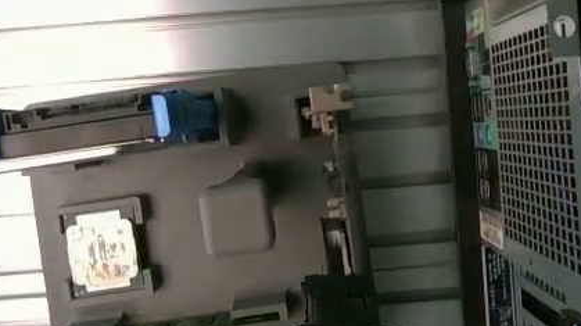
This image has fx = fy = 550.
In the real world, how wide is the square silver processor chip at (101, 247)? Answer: about 4.5 centimeters
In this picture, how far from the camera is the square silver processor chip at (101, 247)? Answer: about 34.7 centimeters
